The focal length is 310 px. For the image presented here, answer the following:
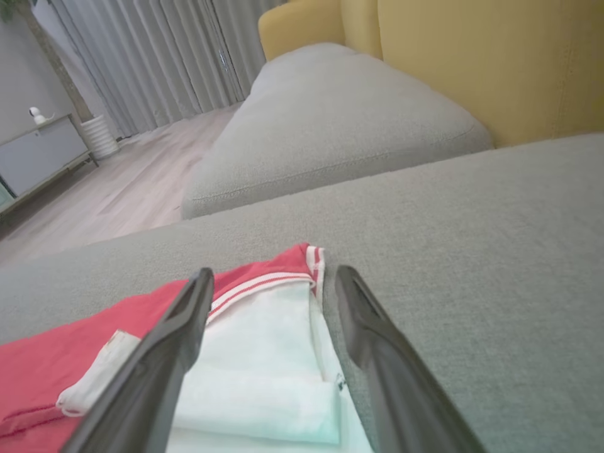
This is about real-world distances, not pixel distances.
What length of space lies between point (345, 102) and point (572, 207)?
1.710 ft

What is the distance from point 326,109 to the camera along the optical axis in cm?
67.4

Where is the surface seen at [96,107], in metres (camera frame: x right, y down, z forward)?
(-2.184, -1.279, 3.173)

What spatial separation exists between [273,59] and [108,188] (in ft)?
4.876

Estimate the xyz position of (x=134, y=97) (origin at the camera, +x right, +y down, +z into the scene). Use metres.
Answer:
(-1.844, -1.422, 3.342)

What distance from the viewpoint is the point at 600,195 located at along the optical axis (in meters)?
0.238

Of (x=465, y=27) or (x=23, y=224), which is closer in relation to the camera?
(x=465, y=27)

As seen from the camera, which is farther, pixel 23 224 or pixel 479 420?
pixel 23 224

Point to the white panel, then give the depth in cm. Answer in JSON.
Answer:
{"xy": [270, 352], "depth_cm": 16.0}

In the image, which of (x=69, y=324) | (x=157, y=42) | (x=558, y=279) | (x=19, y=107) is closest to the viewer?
(x=558, y=279)

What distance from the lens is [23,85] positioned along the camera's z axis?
7.859 ft

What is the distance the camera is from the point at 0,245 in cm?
165.9

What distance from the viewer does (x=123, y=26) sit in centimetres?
298.4

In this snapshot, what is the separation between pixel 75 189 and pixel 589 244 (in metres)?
2.838

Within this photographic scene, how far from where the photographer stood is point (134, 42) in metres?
3.070

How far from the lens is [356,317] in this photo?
8.5 centimetres

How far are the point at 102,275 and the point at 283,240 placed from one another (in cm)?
19.6

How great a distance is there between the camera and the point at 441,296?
186mm
